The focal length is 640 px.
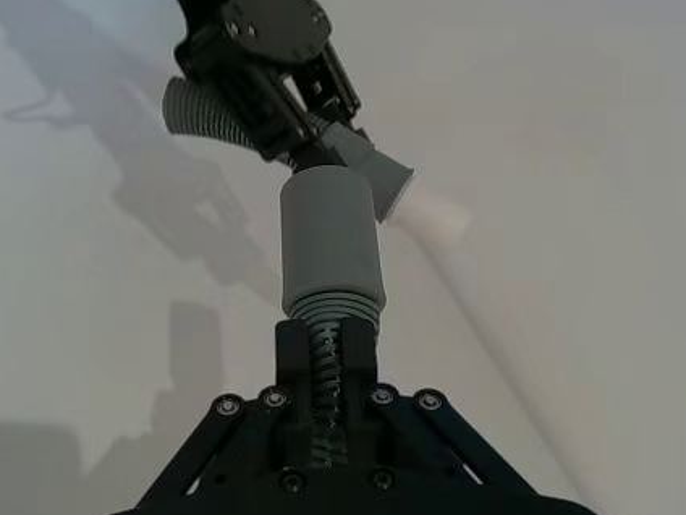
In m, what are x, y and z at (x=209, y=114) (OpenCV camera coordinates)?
(-0.049, -0.052, 0.228)

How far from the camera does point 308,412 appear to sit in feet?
0.488

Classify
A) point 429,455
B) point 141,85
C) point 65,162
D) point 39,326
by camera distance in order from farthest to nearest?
point 141,85 > point 65,162 > point 39,326 > point 429,455

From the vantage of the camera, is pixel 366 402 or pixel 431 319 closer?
pixel 366 402

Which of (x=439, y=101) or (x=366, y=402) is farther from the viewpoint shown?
(x=439, y=101)

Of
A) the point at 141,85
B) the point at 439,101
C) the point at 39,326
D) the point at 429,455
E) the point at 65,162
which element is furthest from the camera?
the point at 439,101

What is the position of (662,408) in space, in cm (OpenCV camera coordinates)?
(21.4, 10.2, 44.0)

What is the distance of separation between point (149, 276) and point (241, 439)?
20.0 cm

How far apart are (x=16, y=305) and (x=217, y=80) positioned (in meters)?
0.137

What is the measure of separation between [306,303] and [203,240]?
0.206m

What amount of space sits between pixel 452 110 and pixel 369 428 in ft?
1.461

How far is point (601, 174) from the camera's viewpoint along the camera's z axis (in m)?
0.464

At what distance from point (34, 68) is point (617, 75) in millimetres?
387

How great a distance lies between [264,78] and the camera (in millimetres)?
218

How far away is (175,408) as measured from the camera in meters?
0.279

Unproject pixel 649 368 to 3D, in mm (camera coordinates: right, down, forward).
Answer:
(207, 75, 445)

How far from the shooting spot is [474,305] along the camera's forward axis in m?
0.527

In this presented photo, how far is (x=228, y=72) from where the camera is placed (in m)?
0.216

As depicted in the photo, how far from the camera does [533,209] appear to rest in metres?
0.502

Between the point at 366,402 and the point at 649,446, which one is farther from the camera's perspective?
the point at 649,446

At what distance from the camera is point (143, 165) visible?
371 millimetres

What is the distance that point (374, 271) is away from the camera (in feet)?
0.574

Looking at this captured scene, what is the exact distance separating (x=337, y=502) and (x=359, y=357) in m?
0.049
